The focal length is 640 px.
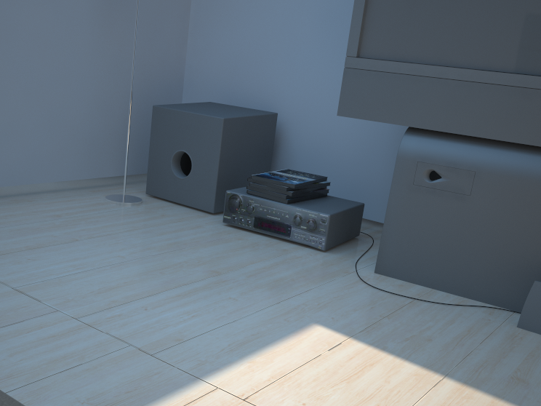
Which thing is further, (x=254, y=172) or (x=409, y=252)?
(x=254, y=172)

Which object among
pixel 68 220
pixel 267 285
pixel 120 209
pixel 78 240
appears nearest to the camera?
pixel 267 285

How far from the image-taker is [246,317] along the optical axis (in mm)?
1655

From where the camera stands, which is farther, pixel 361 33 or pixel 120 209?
pixel 120 209

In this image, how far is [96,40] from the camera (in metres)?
2.80

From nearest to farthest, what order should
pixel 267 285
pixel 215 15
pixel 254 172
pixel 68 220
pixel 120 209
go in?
1. pixel 267 285
2. pixel 68 220
3. pixel 120 209
4. pixel 254 172
5. pixel 215 15

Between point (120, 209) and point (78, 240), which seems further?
point (120, 209)

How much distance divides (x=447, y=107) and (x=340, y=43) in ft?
2.91

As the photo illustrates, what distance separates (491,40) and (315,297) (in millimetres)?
931

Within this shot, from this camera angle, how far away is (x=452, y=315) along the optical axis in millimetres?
1880

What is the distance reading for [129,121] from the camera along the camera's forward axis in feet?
8.84

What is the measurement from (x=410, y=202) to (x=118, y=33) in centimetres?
157

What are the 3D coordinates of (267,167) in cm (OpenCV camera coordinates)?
(-1, -16, 297)

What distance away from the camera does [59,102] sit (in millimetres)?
2705

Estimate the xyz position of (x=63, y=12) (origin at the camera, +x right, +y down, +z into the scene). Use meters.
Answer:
(-0.85, -0.78, 2.63)

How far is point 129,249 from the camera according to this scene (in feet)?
6.85

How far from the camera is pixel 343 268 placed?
2.20 m

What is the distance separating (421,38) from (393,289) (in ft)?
2.61

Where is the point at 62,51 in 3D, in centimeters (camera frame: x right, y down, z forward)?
(-86, -63, 266)

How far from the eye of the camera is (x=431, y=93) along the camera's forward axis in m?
2.08

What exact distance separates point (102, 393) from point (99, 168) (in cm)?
191

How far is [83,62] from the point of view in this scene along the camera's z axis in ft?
9.07

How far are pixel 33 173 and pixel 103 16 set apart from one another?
2.46 feet
